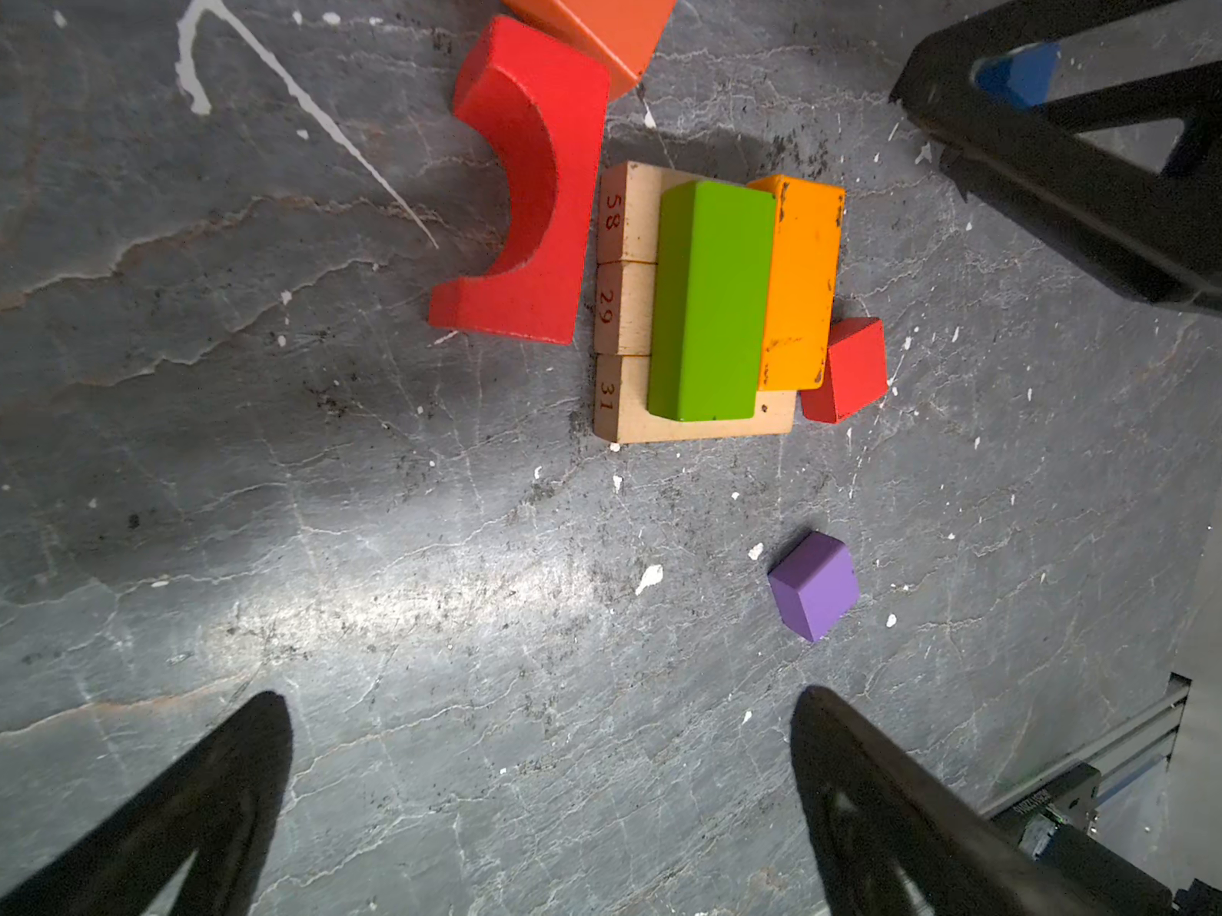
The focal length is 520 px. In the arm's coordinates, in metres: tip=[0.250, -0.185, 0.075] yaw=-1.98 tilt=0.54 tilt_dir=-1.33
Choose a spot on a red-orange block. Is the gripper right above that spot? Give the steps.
Red-orange block: at (854, 386)
Spot straight below the gripper: (442, 581)
Offset right in the image ≈ 0.155 m
Offset up in the image ≈ 0.051 m
Image right, in the arm's axes = (cos(yaw), sin(yaw)) = (cos(-1.98), sin(-1.98)) = (-0.398, -0.917)
Image up, in the arm's axes = (-sin(yaw), cos(yaw)) = (0.917, -0.398)
Move = offset right × image right + offset up × image up = 0.155 × (-0.398, -0.917) + 0.051 × (0.917, -0.398) = (-0.015, -0.162) m
New position = tip + move = (0.250, -0.185) + (-0.015, -0.162) = (0.235, -0.347) m
Distance to move = √((-0.015)² + (-0.162)²) = 0.163 m
Lined up (within 0.02 m)? 0.163 ≥ 0.02, so no
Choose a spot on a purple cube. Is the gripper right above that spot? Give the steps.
Purple cube: at (813, 581)
Spot straight below the gripper: (442, 581)
Offset right in the image ≈ 0.144 m
Offset up in the image ≈ -0.021 m
Image right, in the arm's axes = (cos(yaw), sin(yaw)) = (cos(-1.98), sin(-1.98)) = (-0.398, -0.917)
Image up, in the arm's axes = (-sin(yaw), cos(yaw)) = (0.917, -0.398)
Move = offset right × image right + offset up × image up = 0.144 × (-0.398, -0.917) + (-0.021) × (0.917, -0.398) = (-0.077, -0.124) m
New position = tip + move = (0.250, -0.185) + (-0.077, -0.124) = (0.173, -0.309) m
Distance to move = √((-0.077)² + (-0.124)²) = 0.146 m
Lined up (within 0.02 m)? 0.146 ≥ 0.02, so no
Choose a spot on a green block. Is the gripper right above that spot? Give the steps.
Green block: at (715, 235)
Spot straight below the gripper: (442, 581)
Offset right in the image ≈ 0.069 m
Offset up in the image ≈ 0.092 m
Image right, in the arm's axes = (cos(yaw), sin(yaw)) = (cos(-1.98), sin(-1.98)) = (-0.398, -0.917)
Image up, in the arm's axes = (-sin(yaw), cos(yaw)) = (0.917, -0.398)
Move = offset right × image right + offset up × image up = 0.069 × (-0.398, -0.917) + 0.092 × (0.917, -0.398) = (0.057, -0.100) m
New position = tip + move = (0.250, -0.185) + (0.057, -0.100) = (0.307, -0.285) m
Distance to move = √(0.057² + (-0.100)²) = 0.115 m
Lined up (within 0.02 m)? 0.115 ≥ 0.02, so no
